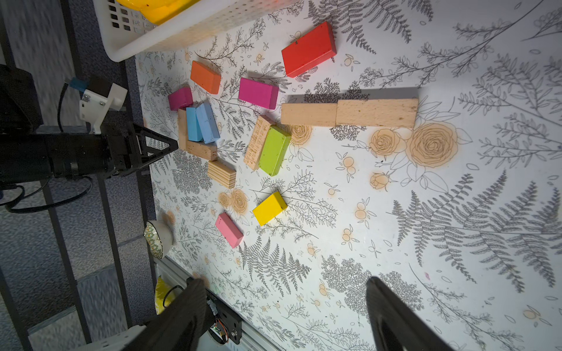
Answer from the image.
- How does the arm need to move the fingertips, in the gripper frame, to reach the plain tan block located at column 385, row 112 in inches?
- 3.8 inches right, 2.1 inches up, 5.4 inches forward
- remaining TCP advance to the red block located at column 313, row 49 in inches?
- roughly 7.6 inches
- To center the gripper on the tan wood block located at column 256, row 143, go left or right?
- left
- Quick check: fingertips to the tan wood block located at column 256, row 143, along the approach axis, how far in inches?
- roughly 8.6 inches
- Find the gripper displacement, left-right and up-down in the camera view, that aligns it with the red block located at column 313, row 49. In inches, please.
- 1.2 inches right, 4.3 inches up
